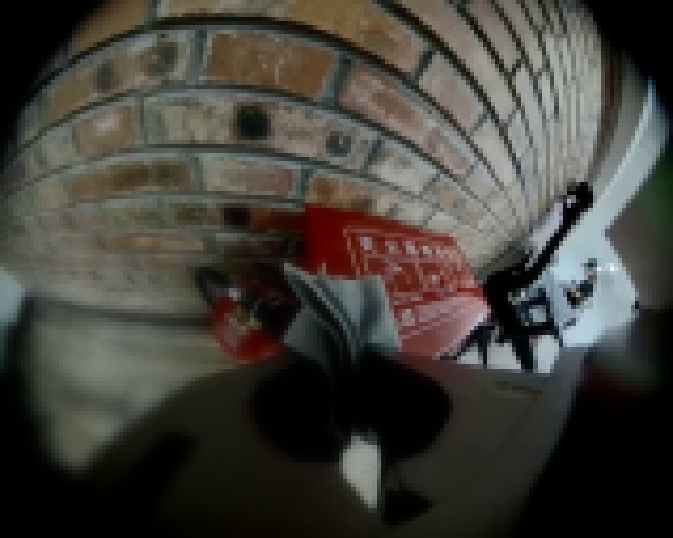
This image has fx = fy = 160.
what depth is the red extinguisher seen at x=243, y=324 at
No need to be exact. approx. 16 cm
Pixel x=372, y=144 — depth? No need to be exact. approx. 15 cm
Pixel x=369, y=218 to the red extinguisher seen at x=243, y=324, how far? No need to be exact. approx. 21 cm
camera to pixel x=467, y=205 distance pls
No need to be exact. approx. 27 cm
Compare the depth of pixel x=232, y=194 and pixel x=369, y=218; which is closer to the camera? pixel x=232, y=194
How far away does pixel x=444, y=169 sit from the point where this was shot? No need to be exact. approx. 19 cm
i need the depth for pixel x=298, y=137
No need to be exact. approx. 13 cm
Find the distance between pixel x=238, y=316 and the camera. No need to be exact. approx. 17 cm
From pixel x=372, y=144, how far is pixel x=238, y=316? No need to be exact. approx. 26 cm
